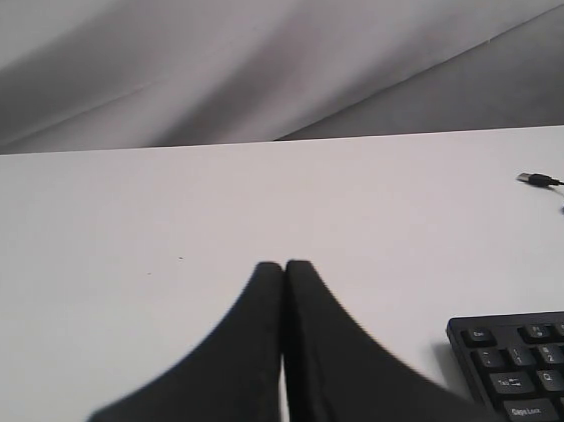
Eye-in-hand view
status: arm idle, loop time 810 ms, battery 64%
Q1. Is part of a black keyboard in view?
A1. Yes, the corner of one shows at the lower right.

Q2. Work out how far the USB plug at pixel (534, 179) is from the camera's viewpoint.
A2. I'd say 523mm.

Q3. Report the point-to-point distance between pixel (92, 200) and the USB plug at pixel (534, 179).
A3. Best guess: 472mm.

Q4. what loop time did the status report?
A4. 810 ms

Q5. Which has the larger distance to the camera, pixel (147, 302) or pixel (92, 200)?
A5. It's pixel (92, 200).

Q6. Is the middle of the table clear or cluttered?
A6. It's clear, apart from a couple of tiny specks.

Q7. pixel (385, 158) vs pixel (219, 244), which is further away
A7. Pixel (385, 158), by depth.

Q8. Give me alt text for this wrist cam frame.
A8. A mostly bare white tabletop against a grey backdrop, with dark gripper fingers reaching in from the bottom edge.

